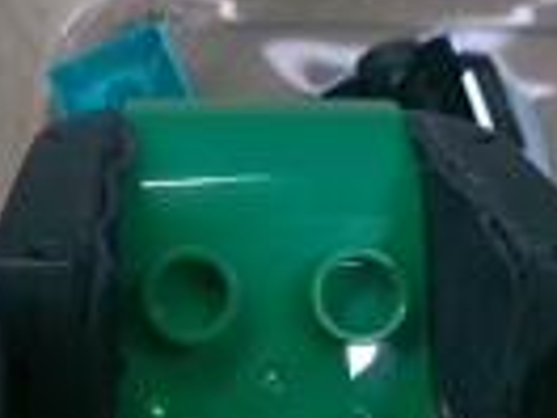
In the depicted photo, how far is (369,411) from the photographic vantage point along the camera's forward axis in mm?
95

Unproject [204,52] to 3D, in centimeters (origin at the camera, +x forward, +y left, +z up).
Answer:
(25.7, 2.1, 4.4)

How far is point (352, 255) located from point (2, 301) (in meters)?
0.036

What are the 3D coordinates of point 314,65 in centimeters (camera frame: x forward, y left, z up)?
(25.5, -0.9, 4.0)

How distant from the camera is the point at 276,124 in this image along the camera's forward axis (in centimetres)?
10.4

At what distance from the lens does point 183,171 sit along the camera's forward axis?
3.79 inches

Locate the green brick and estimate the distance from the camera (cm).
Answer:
[272, 323], 9.5 cm

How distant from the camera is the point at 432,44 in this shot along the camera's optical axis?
198mm

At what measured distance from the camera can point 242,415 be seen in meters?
0.094

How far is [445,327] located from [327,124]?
0.026 metres

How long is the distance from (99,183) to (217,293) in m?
0.017

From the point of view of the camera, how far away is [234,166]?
9.7 cm

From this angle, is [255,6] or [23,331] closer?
[23,331]

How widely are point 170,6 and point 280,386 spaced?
18.5 centimetres

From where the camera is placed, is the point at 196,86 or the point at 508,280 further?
the point at 196,86

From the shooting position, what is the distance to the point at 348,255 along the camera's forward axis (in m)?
0.095

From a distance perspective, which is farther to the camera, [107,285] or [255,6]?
[255,6]

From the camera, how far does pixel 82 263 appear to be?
0.077 metres
